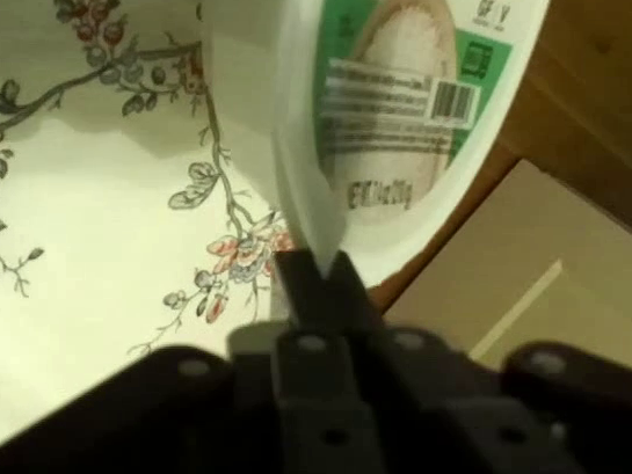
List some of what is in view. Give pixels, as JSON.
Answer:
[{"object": "bowl", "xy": [426, 12]}]

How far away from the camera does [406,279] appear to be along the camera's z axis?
1689mm

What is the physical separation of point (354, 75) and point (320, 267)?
37 millimetres

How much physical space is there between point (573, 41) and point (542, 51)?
71 millimetres

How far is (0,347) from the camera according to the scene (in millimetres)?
220

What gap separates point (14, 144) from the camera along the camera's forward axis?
0.19 meters

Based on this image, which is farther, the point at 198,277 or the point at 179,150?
the point at 198,277

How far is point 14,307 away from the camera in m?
0.22

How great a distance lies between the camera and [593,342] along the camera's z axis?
1517 millimetres

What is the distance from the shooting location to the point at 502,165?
1654 millimetres

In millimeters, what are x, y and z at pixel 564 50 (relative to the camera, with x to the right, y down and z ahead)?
(417, -322, 1545)

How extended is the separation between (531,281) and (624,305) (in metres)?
0.15

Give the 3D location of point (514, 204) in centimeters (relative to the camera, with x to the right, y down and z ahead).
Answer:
(35.2, -6.1, 163.7)

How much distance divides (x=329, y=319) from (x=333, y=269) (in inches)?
0.76

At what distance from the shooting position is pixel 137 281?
0.23 m

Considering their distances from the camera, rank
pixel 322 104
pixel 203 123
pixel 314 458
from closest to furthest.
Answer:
pixel 314 458 < pixel 322 104 < pixel 203 123

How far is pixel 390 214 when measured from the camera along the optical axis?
0.615 feet

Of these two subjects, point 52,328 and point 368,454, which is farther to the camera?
point 52,328
